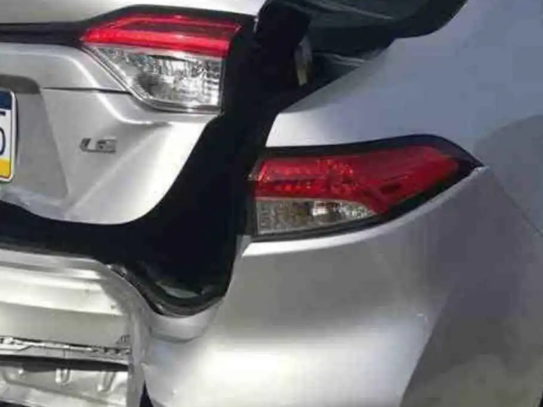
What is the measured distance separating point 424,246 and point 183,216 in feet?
1.74

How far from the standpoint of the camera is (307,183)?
1838 millimetres

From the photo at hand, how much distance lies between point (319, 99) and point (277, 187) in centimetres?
18

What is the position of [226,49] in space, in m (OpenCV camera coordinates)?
(-0.08, -0.27, 1.82)

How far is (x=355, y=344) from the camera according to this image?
1865 mm

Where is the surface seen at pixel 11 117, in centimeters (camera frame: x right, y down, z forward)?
(-54, -18, 215)

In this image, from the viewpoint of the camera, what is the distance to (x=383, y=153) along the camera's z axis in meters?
1.86

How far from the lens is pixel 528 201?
2.06m

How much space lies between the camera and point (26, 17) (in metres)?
2.05

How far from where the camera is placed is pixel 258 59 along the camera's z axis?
1.88m

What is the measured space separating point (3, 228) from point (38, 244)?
6.2 inches

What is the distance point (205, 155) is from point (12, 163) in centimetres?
49

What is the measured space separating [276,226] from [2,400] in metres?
0.93

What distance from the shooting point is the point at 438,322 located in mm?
1898

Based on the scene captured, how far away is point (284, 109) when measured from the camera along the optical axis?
1.88 meters

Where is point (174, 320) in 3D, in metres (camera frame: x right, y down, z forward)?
(-0.19, 0.23, 2.02)

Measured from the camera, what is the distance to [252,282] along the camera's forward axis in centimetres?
189

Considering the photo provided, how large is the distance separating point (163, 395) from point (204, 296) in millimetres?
210
